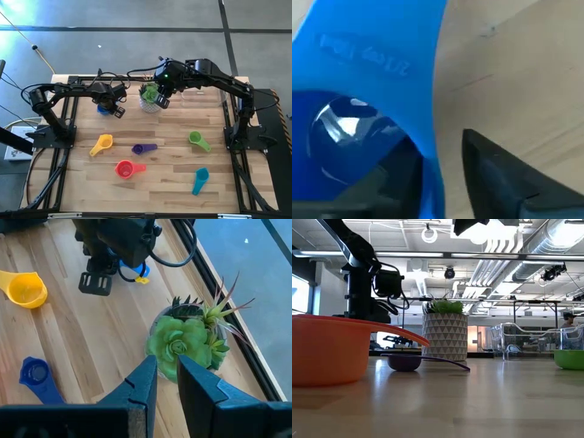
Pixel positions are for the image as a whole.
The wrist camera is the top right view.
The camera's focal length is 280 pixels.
Query: Give me the range from the camera to the handle seen at (387, 5). Round it.
Result: 0.07 metres
Query: whether the surface at (581, 73) is farther from the viewer than the surface at (329, 209)
Reply YES or NO.
Result: YES
Query: What is the true 3D distance from the handle seen at (387, 5) to the surface at (329, 209)? Round it.
Result: 0.05 metres
Query: Depth to the surface at (468, 118), please. Round it.
Result: 0.13 metres
